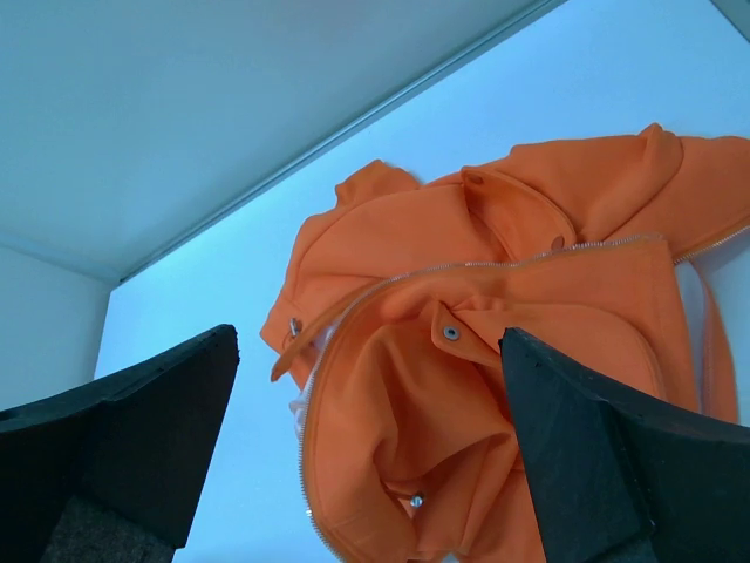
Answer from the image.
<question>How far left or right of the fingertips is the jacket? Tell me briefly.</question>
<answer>From here, 6.1 inches to the right.</answer>
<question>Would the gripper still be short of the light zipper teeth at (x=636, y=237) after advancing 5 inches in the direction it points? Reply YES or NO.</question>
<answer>YES.</answer>
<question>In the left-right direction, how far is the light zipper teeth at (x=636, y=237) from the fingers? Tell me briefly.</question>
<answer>Estimate: 7.9 inches to the right.</answer>
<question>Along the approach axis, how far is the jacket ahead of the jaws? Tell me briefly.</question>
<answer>Looks like 8.1 inches.</answer>
